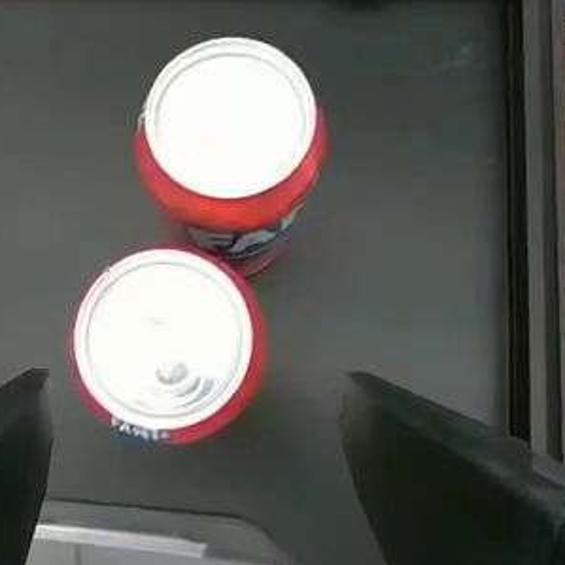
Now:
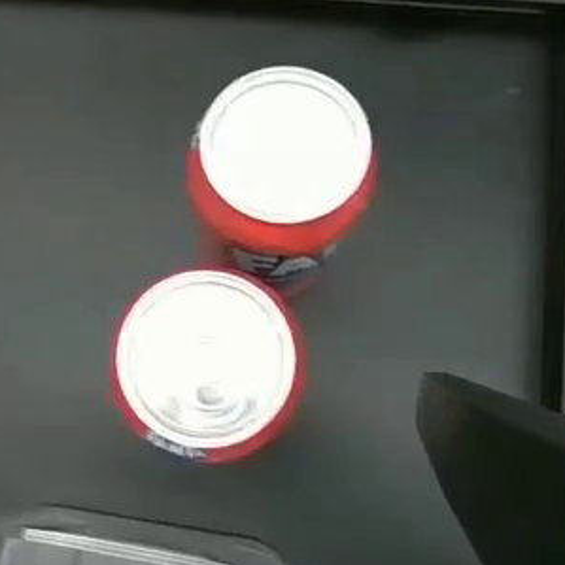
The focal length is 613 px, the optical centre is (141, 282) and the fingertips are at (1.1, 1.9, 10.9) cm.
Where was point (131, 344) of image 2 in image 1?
[88, 332]
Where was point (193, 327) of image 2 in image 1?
[149, 310]
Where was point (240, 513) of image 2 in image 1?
[219, 490]
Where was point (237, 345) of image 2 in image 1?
[194, 323]
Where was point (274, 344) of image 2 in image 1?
[232, 321]
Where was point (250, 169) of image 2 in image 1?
[198, 144]
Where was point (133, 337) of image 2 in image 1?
[89, 324]
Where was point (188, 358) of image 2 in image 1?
[145, 340]
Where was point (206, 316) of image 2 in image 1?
[162, 297]
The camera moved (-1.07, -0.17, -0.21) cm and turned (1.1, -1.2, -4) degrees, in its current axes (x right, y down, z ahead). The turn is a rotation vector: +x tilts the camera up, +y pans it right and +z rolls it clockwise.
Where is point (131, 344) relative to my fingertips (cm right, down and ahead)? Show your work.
Same point in image 1: (88, 332)
Lens distortion: small
Without the rotation = (88, 332) rotated by (-1.1, 1.2, 4) degrees = (97, 340)
Disparity in x = 97 - 131 = -34 px
Pixels from centre = 97 - 141 = -44 px
Depth = (focal length * move right - pixels from centre * move ahead) / disparity = (613 * (-1.07) - (-44) * (-0.21)) / (-34) = (-655.91 - 9.24) / (-34) = -665.15 / (-34) = 19.6 cm
Right of the camera = (x - centre x) * depth / focal length = (131 - 141) * 19.6 / 613 = -0.3 cm
Down from the camera = (y - centre y) * depth / focal length = (344 - 282) * 19.6 / 613 = 2.0 cm
From the fingertips = (right, down, depth) - fingertips = (-0.3, 2.0, 19.6) - (1.1, 1.9, 10.9) = (-1.4, 0.1, 8.7) cm
Between the fingers? no
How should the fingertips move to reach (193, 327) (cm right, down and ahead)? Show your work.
Same point in image 1: (149, 310)
Lens distortion: small
Without the rotation = (149, 310) rotated by (-1.1, 1.2, 4) degrees = (159, 323)
Disparity in x = 159 - 193 = -34 px
Pixels from centre = 159 - 141 = 18 px
Depth = (focal length * move right - pixels from centre * move ahead) / disparity = (613 * (-1.07) - 18 * (-0.21)) / (-34) = (-655.91 - (-3.78)) / (-34) = -652.13 / (-34) = 19.2 cm
Right of the camera = (x - centre x) * depth / focal length = (193 - 141) * 19.2 / 613 = 1.6 cm
Down from the camera = (y - centre y) * depth / focal length = (327 - 282) * 19.2 / 613 = 1.4 cm
From the fingertips = (right, down, depth) - fingertips = (1.6, 1.4, 19.2) - (1.1, 1.9, 10.9) = (0.5, -0.5, 8.3) cm
Between the fingers? no
